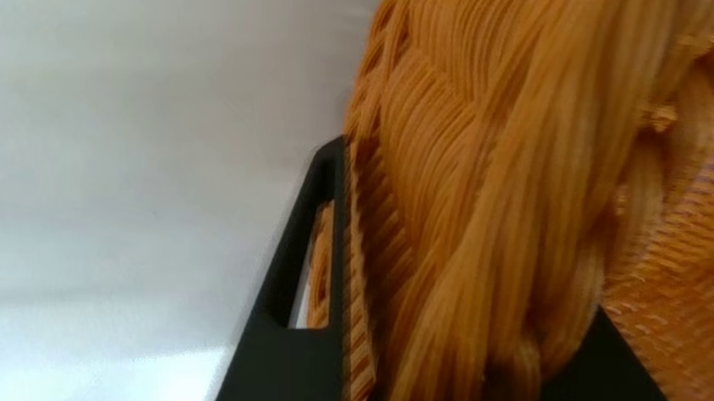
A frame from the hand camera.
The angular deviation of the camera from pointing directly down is 47°.
